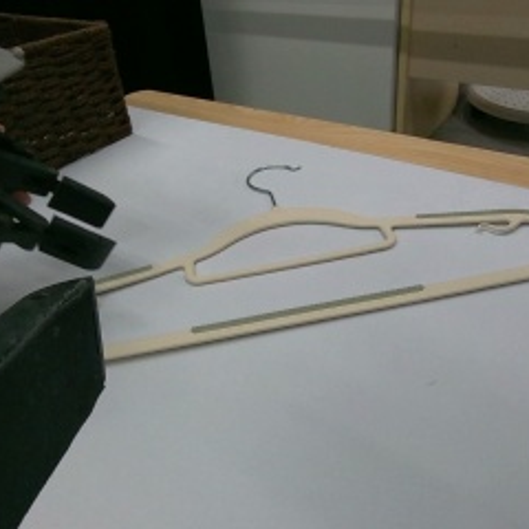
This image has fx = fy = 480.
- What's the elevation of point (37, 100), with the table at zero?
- 0.073 m
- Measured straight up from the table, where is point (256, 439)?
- 0.000 m
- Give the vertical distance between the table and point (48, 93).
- 0.075 m
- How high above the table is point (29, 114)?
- 0.063 m
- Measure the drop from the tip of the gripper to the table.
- 0.137 m
